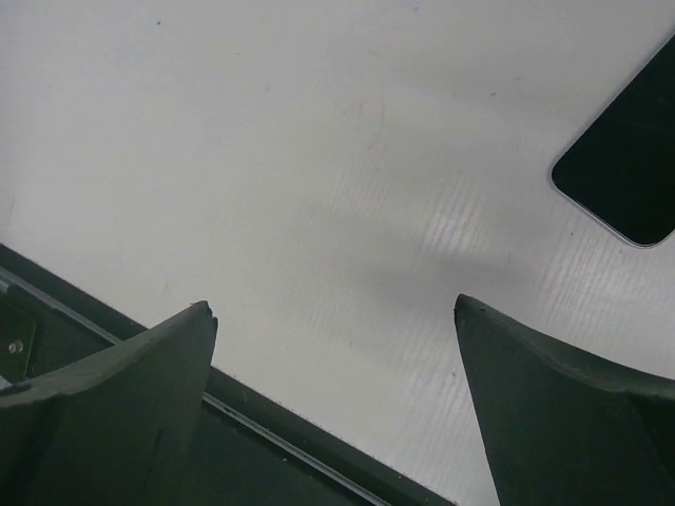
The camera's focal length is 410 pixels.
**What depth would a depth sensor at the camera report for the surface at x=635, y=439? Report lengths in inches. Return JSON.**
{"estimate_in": 2}

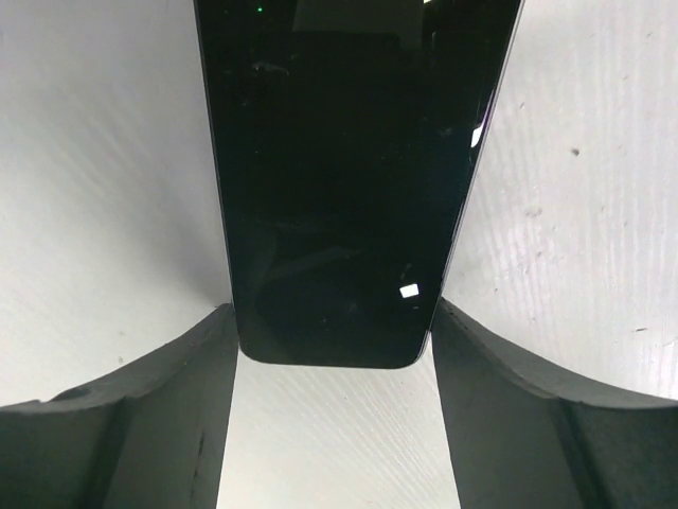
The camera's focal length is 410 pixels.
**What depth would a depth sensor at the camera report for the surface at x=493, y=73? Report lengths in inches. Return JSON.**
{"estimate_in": 4}

